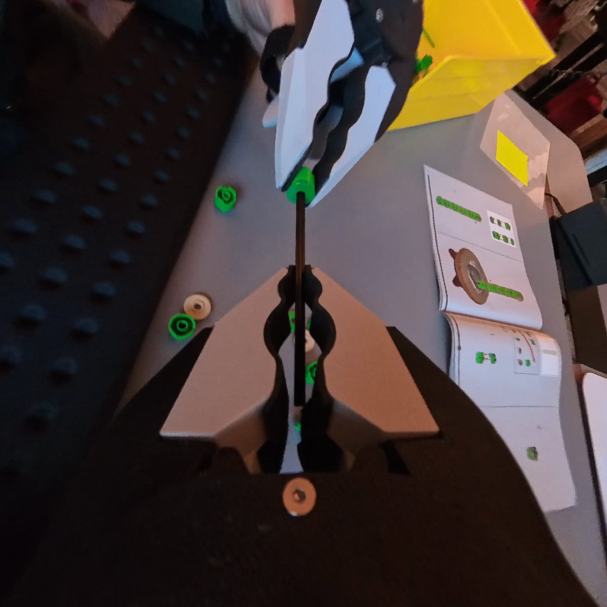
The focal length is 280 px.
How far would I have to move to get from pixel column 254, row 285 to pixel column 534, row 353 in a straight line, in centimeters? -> roughly 32 cm
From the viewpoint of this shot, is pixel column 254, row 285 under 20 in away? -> yes
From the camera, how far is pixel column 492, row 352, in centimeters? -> roughly 30 cm
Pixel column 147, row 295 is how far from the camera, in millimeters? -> roughly 171 mm
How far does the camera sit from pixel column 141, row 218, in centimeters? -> roughly 18 cm
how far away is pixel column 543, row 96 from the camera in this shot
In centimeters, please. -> roughly 235 cm
